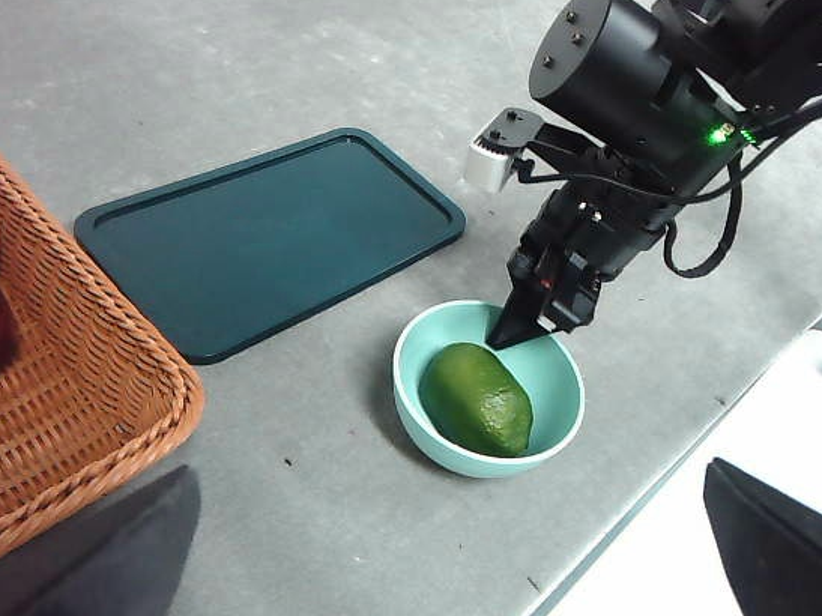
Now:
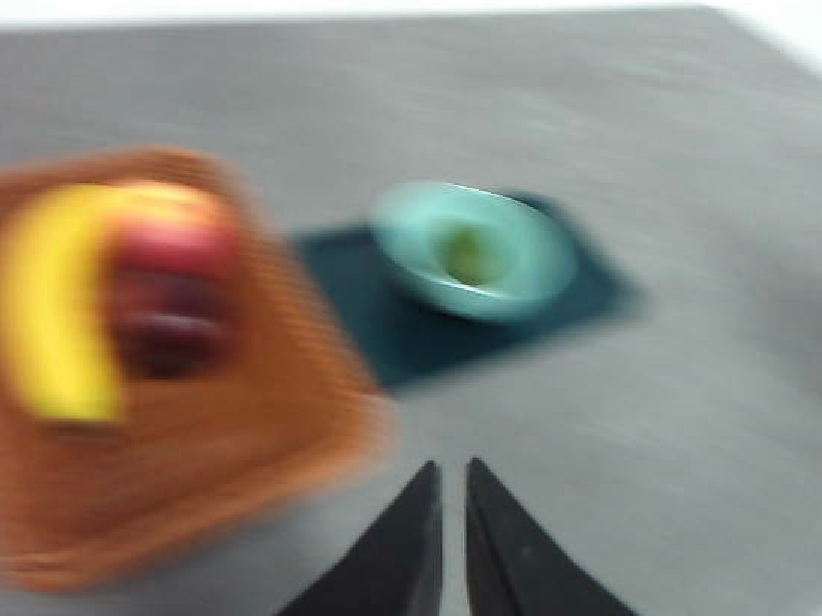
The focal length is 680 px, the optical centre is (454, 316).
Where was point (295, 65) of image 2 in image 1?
[53, 16]
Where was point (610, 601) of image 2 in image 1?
on the gripper
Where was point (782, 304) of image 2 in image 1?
hidden
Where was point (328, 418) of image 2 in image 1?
[146, 395]
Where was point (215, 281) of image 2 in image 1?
out of view
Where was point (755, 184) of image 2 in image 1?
hidden
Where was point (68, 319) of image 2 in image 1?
out of view
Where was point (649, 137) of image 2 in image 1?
[454, 58]
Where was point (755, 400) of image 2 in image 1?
hidden
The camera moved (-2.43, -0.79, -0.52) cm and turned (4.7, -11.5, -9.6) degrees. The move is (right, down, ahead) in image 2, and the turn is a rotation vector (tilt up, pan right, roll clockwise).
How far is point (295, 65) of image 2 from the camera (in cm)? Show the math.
Same point in image 1: (53, 16)
Lens distortion: small
With the camera's turn undone = (53, 16) rotated by (-4.7, 11.5, 9.6) degrees = (272, 57)
Disparity in x = 272 - 295 = -23 px
Pixels from centre = 272 - 454 = -182 px
Depth = (focal length * move right - pixels from centre * move ahead) / disparity = (680 * (-2.43) - (-182) * (-0.52)) / (-23) = (-1652.4 - 94.64) / (-23) = -1747.04 / (-23) = 76.0 cm
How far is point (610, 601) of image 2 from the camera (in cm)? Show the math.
Same point in image 1: it moves with the camera, so can't triangulate
Estimated depth ≈ 7.8 cm
